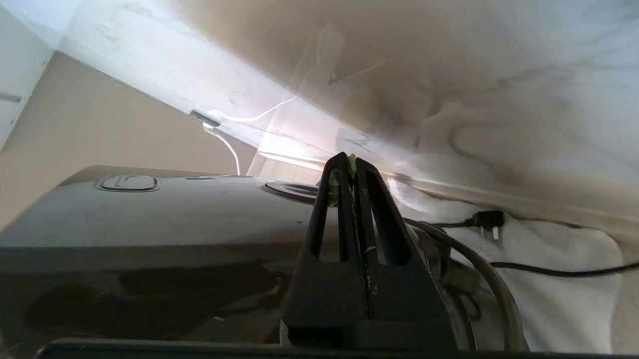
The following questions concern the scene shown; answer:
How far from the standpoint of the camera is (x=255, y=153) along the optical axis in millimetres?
1147
